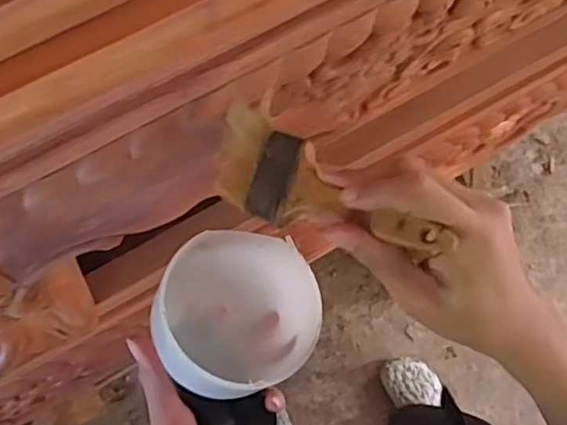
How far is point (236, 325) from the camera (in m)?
0.453
